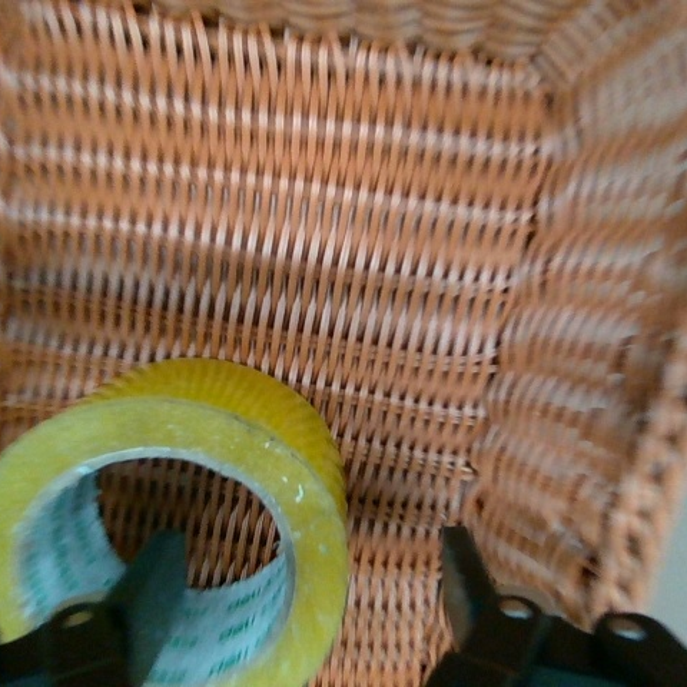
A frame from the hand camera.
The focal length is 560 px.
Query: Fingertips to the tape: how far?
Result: Close to 87 mm.
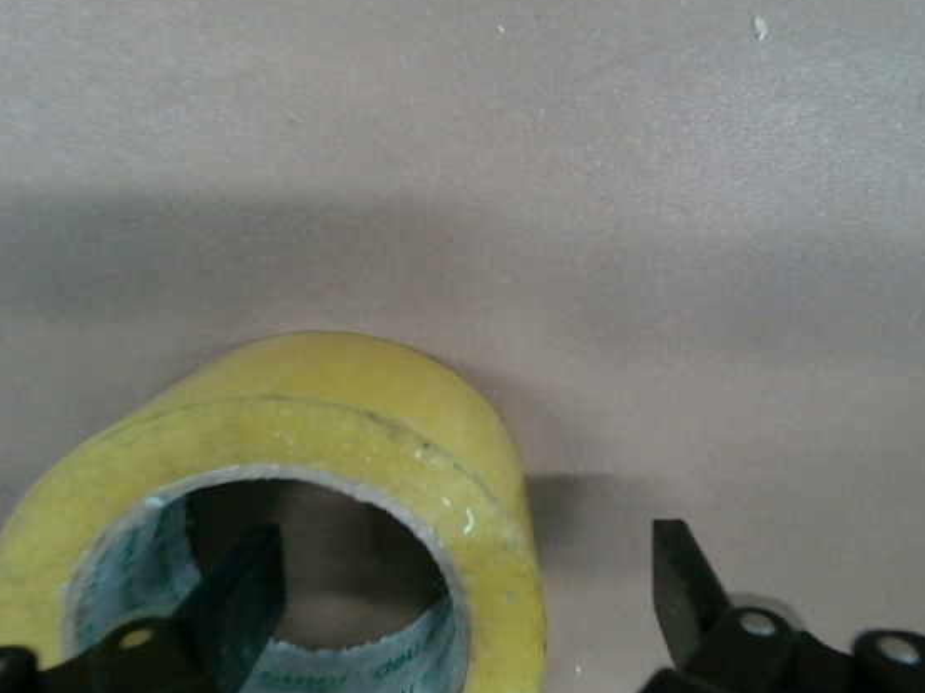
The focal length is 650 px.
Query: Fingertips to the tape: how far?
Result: Close to 59 mm.
